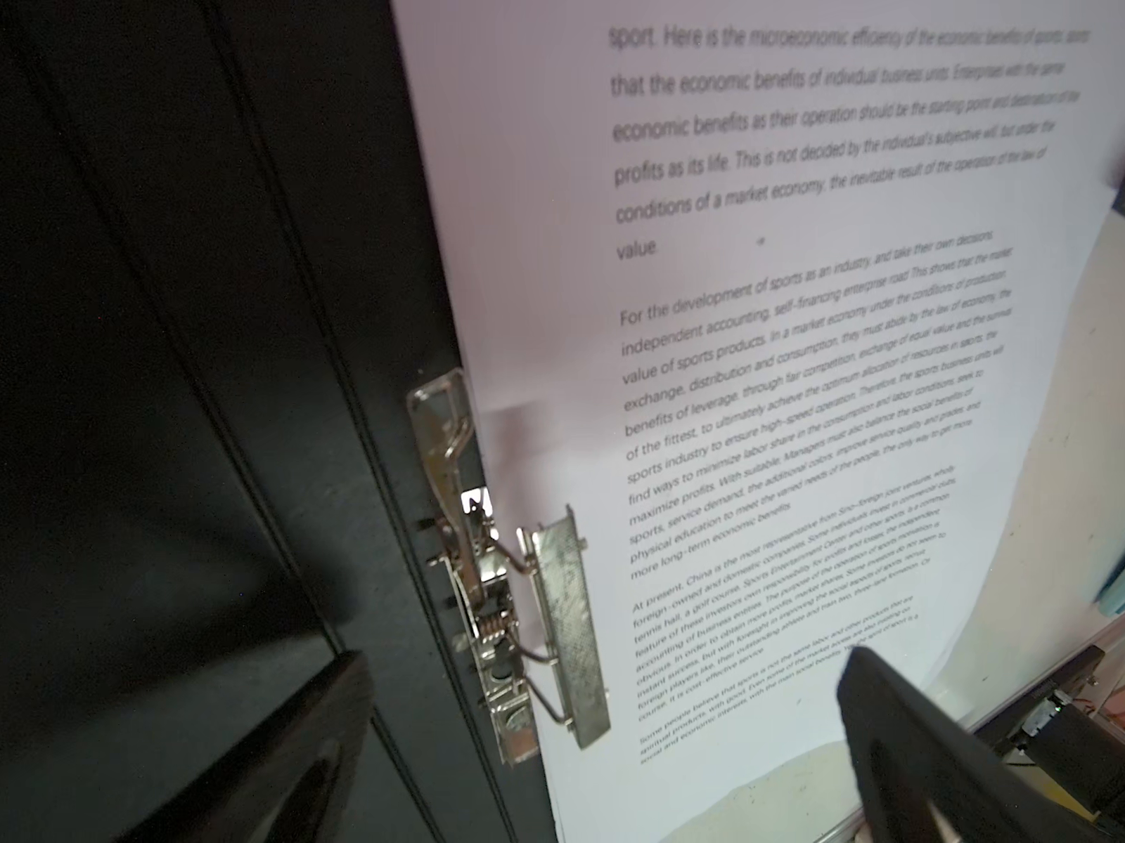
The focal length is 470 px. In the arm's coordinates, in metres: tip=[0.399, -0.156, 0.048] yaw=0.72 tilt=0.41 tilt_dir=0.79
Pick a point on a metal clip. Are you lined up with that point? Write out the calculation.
Metal clip: pixel (553, 620)
Spot straight below the gripper: (568, 636)
Gap right in the image ≈ -0.003 m
Gap up in the image ≈ 0.005 m
Image right, in the arm's axes = (cos(yaw), sin(yaw)) = (cos(0.72), sin(0.72)) = (0.752, 0.659)
Image up, in the arm's axes = (-sin(yaw), cos(yaw)) = (-0.659, 0.752)
Move = gap right × image right + gap up × image up = -0.003 × (0.752, 0.659) + 0.005 × (-0.659, 0.752) = (-0.006, 0.002) m
New position = tip + move = (0.399, -0.156) + (-0.006, 0.002) = (0.393, -0.154) m
Length of the move = √((-0.006)² + 0.002²) = 0.006 m
Lined up (within 0.02 m)? 0.006 < 0.02, so yes
